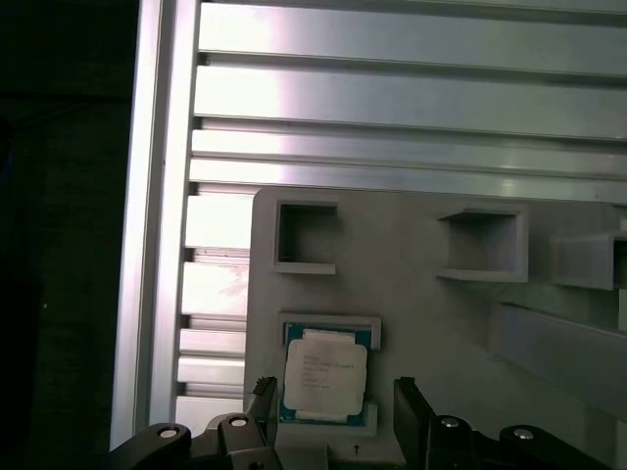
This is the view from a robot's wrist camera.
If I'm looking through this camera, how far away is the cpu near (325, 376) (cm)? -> 20.8 centimetres
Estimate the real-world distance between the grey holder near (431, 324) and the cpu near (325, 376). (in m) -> 0.069 metres
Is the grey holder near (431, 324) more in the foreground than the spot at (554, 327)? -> no
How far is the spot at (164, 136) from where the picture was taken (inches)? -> 9.3 inches
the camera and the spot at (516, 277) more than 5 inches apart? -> yes
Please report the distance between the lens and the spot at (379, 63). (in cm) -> 23.7 centimetres
